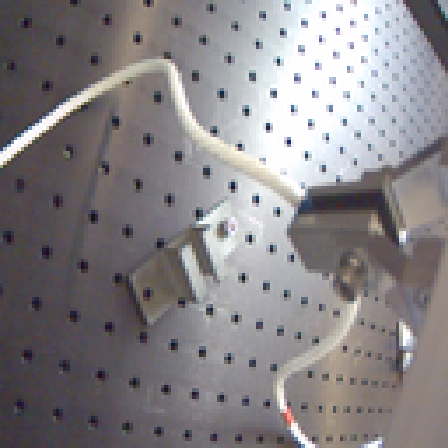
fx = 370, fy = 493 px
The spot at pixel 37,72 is 0cm above the tabletop.
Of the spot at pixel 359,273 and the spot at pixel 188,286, the spot at pixel 359,273 is higher.
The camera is 23cm above the tabletop.
